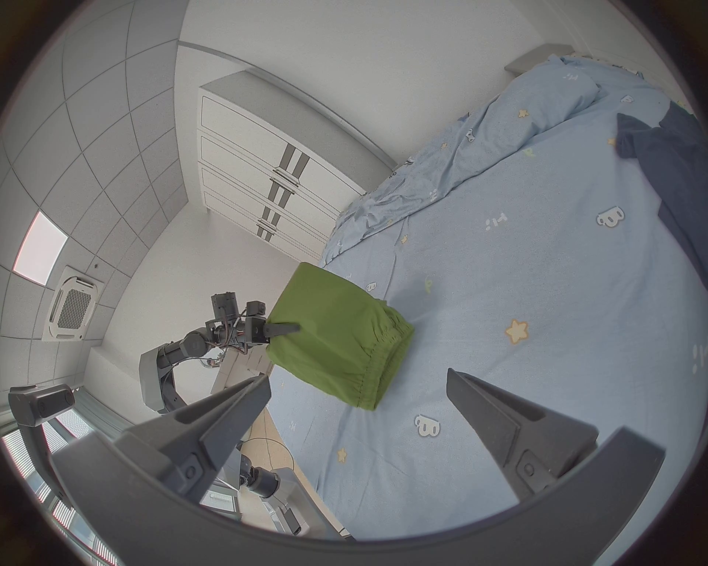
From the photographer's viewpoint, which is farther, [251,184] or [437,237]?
[251,184]

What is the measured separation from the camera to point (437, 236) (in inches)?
18.72

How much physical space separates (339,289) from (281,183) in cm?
145.8

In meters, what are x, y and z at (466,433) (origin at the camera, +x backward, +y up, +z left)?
(-0.201, -0.211, -0.160)

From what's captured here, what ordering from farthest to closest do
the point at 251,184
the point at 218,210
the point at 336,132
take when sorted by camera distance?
1. the point at 218,210
2. the point at 251,184
3. the point at 336,132

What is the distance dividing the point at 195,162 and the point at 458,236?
3.359 meters

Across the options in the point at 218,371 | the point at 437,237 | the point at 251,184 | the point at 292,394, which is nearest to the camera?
the point at 437,237

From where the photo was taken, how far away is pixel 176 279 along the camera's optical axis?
2628mm

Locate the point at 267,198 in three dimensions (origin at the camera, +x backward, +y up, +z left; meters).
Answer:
(-1.626, 0.806, 0.807)

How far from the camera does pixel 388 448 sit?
279 mm

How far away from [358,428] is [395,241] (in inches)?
22.35

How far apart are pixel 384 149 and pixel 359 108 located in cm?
39.8

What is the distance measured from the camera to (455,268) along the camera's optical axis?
0.378 metres

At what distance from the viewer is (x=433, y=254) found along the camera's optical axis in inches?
18.08

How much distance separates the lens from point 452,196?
0.496 meters

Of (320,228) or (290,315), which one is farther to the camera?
(320,228)

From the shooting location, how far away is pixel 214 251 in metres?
3.010

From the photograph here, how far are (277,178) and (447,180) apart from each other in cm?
136.9

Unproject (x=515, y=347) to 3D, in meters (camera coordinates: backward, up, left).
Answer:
(-0.211, -0.090, -0.229)

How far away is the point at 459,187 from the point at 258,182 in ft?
5.363

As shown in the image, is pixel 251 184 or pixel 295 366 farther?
pixel 251 184

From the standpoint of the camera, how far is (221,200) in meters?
1.836

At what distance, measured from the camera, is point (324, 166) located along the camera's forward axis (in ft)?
3.915
